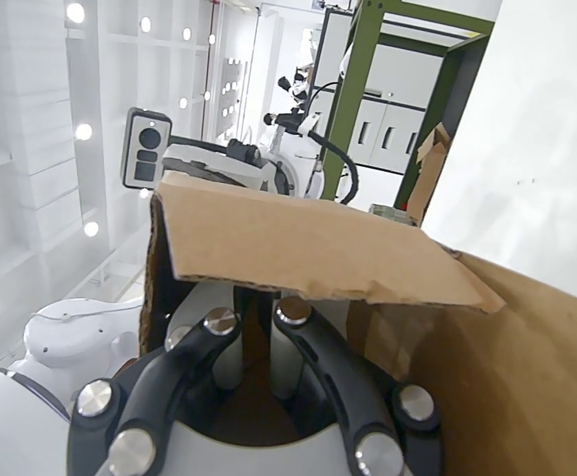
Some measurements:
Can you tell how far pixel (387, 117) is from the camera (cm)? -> 175.6
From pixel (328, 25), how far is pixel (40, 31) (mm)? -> 3724
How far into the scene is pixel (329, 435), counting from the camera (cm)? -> 6.4
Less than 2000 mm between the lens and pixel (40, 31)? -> No
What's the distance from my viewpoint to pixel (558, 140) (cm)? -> 31.2
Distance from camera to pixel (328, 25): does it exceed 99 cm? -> Yes
